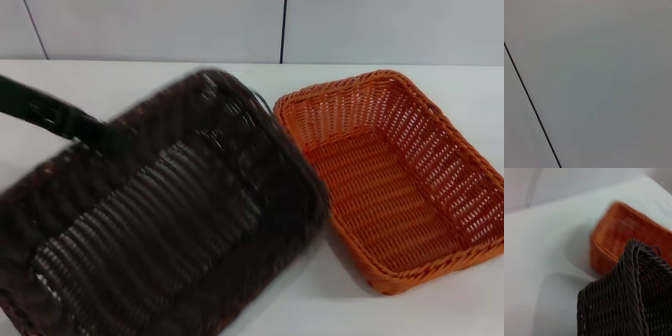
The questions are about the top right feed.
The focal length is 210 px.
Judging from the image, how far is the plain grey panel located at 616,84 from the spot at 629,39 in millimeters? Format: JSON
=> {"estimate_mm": 109}
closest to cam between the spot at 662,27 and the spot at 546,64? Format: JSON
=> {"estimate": "spot at 546,64"}
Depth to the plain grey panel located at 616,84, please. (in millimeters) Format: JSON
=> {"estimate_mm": 431}
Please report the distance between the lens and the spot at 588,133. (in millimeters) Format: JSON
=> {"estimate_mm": 394}
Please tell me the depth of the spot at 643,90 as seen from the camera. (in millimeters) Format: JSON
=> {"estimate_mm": 438}
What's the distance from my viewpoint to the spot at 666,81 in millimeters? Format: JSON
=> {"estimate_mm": 452}
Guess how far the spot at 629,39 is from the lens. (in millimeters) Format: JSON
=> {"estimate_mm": 465}
